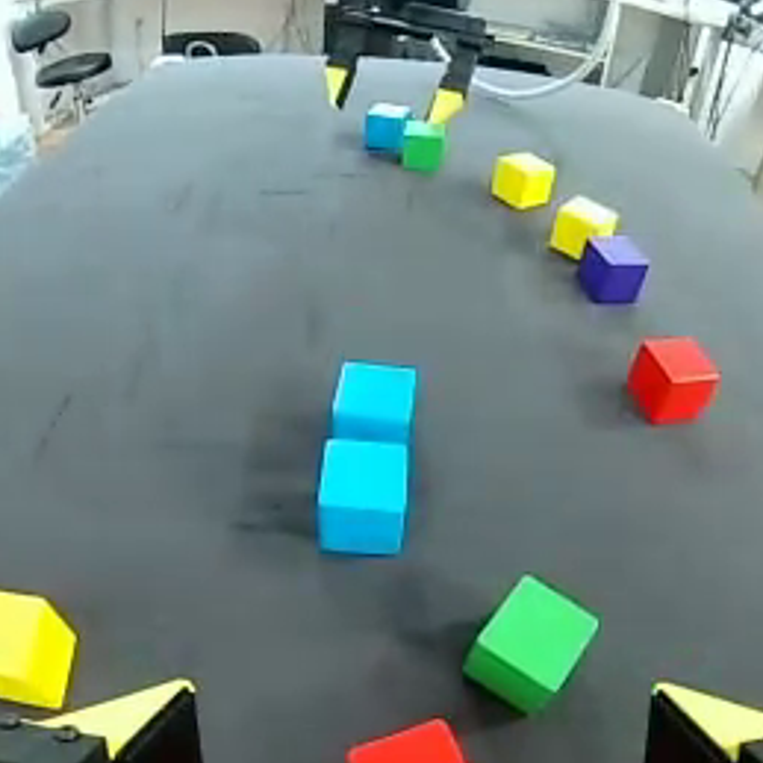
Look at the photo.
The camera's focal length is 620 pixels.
Would a finger opening of 0.71 inches be wide enough for the blue cube at pixel (363, 475)?
Answer: no
quick one: does the green cube at pixel (540, 631) move right or left to get to the blue cube at pixel (363, 475)?
Answer: left
left or right: which way does the yellow cube at pixel (16, 652) go to reach the blue cube at pixel (363, 475)?
Answer: right
In the image, going from the blue cube at pixel (363, 475) to the green cube at pixel (540, 631), is the direction up or down?
Answer: down
Relative to the photo, should the yellow cube at pixel (16, 652) be pushed down or up so it arrives at the blue cube at pixel (363, 475)?
Answer: up
